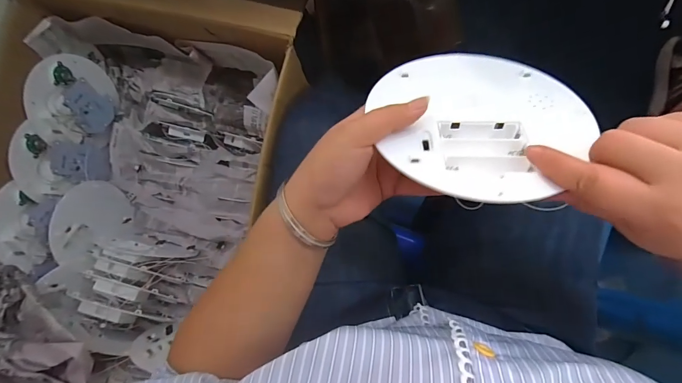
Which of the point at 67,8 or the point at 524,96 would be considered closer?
the point at 524,96

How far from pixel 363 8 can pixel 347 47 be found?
0.082 m

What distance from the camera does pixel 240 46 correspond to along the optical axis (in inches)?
19.00

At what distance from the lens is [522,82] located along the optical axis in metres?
0.272

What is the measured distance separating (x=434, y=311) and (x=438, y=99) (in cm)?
18.4

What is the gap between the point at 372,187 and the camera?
0.883ft

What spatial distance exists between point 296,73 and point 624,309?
735 millimetres

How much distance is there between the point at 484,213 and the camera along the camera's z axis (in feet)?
1.487

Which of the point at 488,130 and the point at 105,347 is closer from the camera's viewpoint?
the point at 488,130

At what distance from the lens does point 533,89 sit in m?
0.265

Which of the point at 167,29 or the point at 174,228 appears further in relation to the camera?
the point at 174,228

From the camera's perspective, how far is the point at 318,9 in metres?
0.684

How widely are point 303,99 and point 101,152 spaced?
0.363 meters

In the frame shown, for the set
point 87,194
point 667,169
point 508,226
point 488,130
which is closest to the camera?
point 667,169

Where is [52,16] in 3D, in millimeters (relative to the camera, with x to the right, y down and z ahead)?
(-383, -233, 474)

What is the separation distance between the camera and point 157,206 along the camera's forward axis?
2.029 ft

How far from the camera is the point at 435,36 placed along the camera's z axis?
724 mm

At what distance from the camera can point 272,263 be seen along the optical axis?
0.895ft

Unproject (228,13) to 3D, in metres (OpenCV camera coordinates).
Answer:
(-0.141, -0.223, 0.447)

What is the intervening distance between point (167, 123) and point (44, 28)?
7.73 inches

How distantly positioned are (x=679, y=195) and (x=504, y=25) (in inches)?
37.93

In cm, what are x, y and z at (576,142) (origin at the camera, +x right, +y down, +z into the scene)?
(14.9, -3.1, 22.6)

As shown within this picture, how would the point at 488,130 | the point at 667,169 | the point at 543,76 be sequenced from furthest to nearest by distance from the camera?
the point at 543,76 > the point at 488,130 > the point at 667,169
